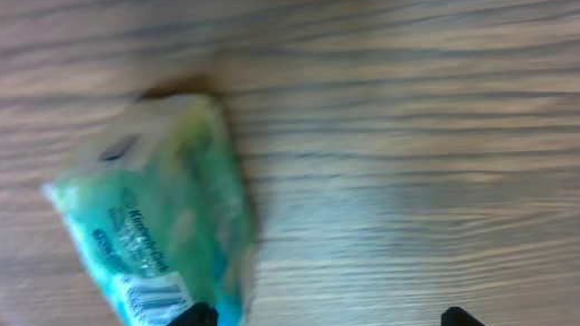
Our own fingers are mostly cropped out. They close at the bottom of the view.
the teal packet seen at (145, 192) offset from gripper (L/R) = left by 4.0 centimetres
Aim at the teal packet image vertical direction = up
